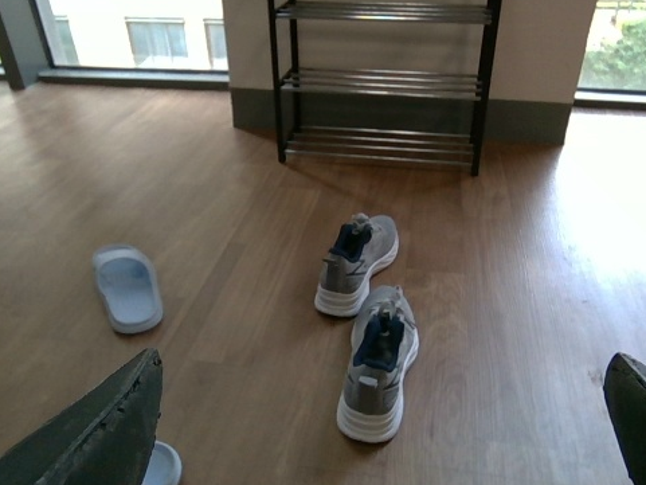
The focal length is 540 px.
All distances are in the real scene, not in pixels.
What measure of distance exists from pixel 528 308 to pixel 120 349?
0.669 m

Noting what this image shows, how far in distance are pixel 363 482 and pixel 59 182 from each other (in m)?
1.087

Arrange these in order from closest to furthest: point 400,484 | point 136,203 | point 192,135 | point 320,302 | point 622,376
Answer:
1. point 622,376
2. point 400,484
3. point 320,302
4. point 136,203
5. point 192,135

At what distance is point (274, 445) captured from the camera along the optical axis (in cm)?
68.9

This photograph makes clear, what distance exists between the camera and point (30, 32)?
199.5 cm

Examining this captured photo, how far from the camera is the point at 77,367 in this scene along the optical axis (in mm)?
810

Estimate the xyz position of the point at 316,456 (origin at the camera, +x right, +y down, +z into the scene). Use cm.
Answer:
(-0.8, 26.9, 67.1)

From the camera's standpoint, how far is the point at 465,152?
145.9 centimetres

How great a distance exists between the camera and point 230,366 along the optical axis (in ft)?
2.636

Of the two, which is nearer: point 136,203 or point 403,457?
point 403,457

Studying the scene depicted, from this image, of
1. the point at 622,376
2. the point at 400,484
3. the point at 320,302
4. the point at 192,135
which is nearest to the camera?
the point at 622,376

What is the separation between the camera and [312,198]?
4.079 ft

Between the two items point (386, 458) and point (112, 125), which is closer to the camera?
point (386, 458)

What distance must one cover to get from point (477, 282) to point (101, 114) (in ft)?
4.525

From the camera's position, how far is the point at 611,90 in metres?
1.811

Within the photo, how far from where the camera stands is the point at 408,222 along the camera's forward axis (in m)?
1.143

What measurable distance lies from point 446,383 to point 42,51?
6.626ft

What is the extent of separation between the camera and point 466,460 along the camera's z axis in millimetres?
659

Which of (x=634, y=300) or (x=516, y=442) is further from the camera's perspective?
(x=634, y=300)

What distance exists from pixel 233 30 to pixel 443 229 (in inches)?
33.33

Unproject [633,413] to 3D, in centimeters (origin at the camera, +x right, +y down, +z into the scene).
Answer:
(5.3, 2.9, 8.9)

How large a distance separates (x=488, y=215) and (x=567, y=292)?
289 mm

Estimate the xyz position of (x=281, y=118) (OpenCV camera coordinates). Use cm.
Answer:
(-11.5, -34.5, 150.1)
